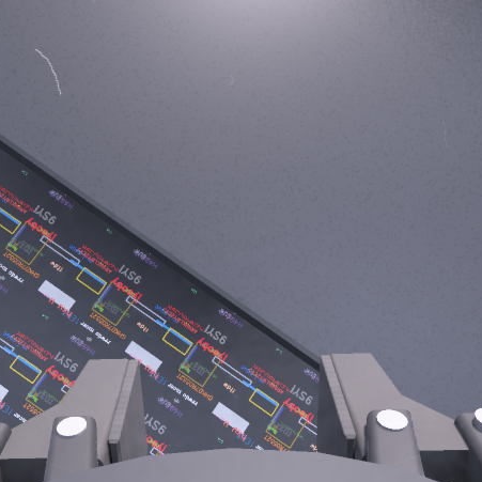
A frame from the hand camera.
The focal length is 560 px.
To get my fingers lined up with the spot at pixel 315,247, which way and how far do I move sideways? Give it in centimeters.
3.9 centimeters right or so.

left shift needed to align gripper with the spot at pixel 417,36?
No.

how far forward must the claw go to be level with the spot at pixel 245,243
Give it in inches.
About 5.1 inches.

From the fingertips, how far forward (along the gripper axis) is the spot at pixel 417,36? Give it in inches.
Around 7.4 inches to go.

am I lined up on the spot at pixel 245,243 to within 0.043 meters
Yes.

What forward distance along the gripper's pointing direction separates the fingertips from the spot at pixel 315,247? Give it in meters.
About 0.132 meters, forward only.

